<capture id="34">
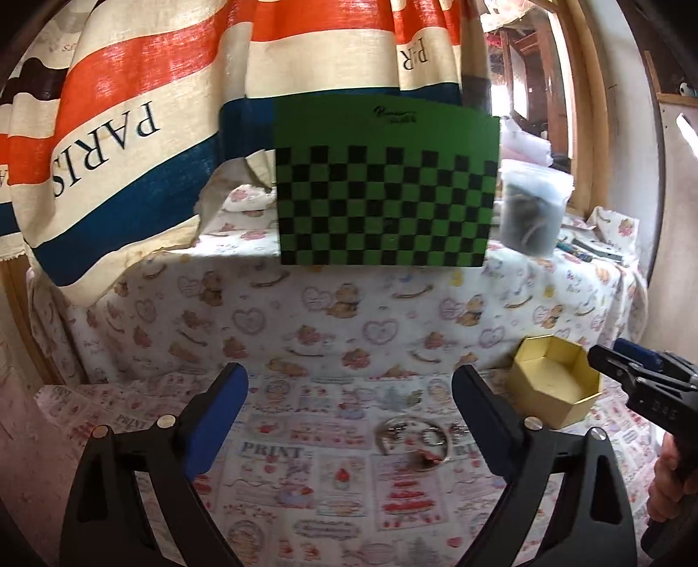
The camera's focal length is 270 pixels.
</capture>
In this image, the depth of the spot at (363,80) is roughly 232 millimeters.
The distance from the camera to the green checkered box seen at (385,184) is 183 millimeters.
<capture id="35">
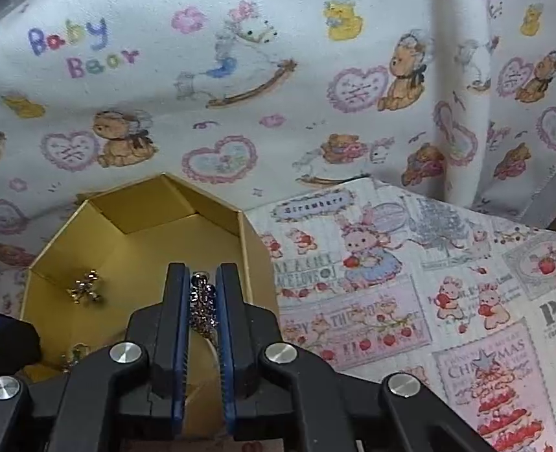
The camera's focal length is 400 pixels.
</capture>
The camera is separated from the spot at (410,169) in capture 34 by 177 millimeters.
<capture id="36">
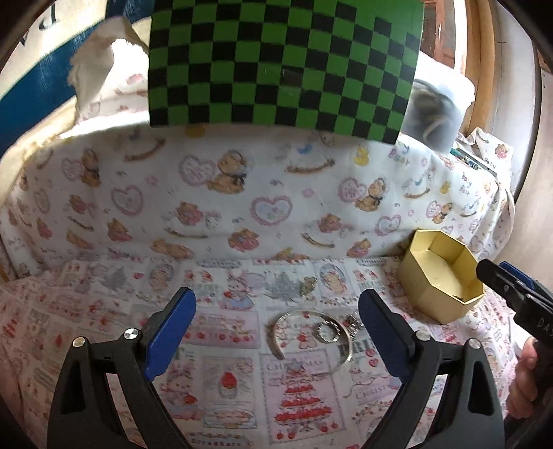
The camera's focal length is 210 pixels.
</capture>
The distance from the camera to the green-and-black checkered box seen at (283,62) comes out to 93 millimeters.
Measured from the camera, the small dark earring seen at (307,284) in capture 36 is 204 millimeters away.
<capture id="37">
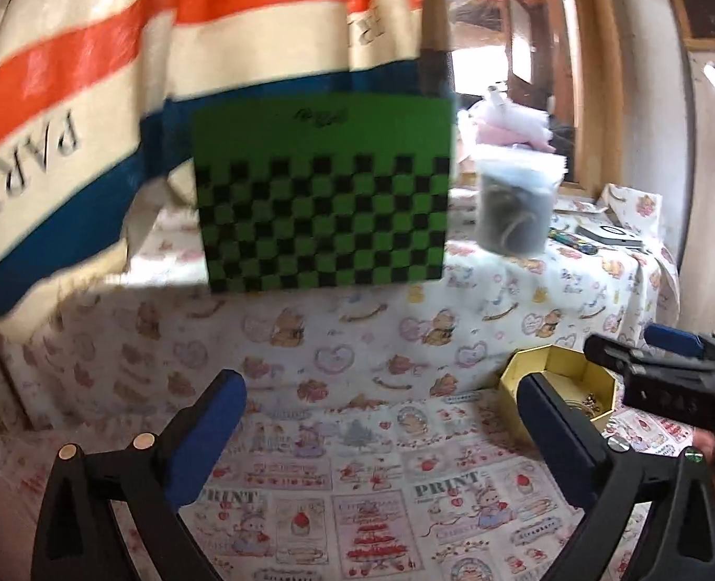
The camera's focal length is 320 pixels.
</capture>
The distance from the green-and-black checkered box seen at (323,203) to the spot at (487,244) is 182 millimeters.
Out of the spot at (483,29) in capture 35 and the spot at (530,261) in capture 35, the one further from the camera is the spot at (530,261) in capture 35.
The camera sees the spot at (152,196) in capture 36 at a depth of 159 millimeters.
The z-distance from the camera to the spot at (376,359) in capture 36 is 143 millimeters.
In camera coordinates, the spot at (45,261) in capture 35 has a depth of 186 millimeters.
